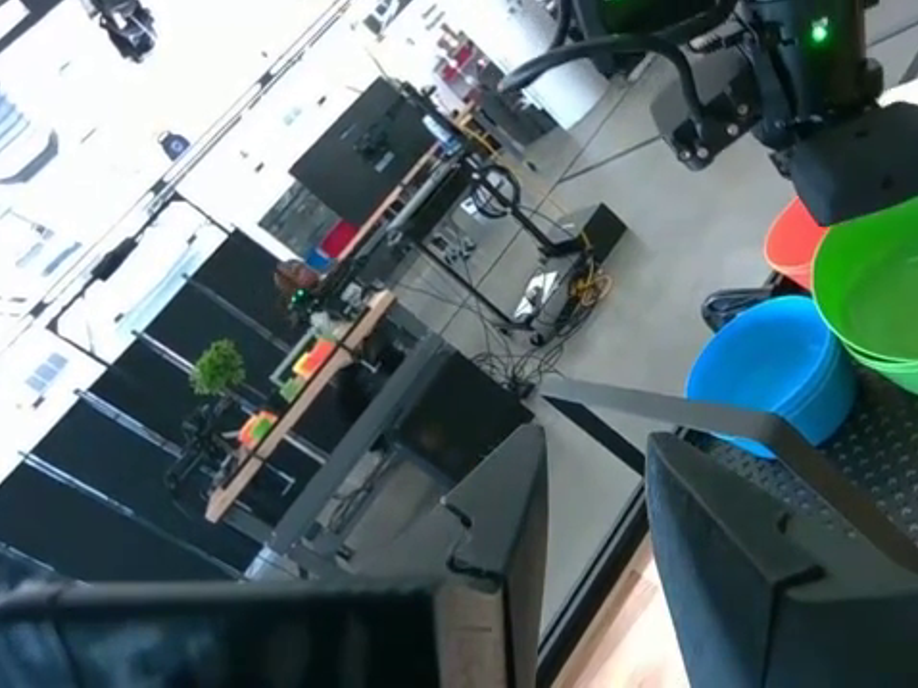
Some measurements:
- what side of the gripper is the blue bowl at <774, 368> on, horizontally speaking, in this image?
= right
- Is it true that advancing the gripper 0.9 meters would make its fingertips overshoot the blue bowl at <774, 368>? Return a boolean.
= true
